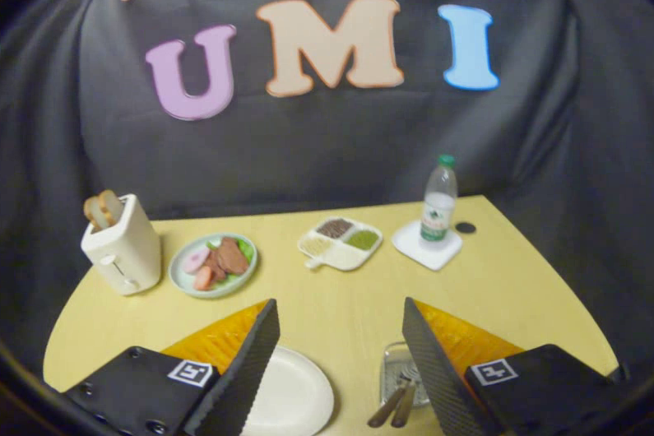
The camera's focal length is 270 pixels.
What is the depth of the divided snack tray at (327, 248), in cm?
61.0
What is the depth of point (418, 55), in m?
0.623
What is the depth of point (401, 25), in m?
0.569
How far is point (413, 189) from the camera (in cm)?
84.6
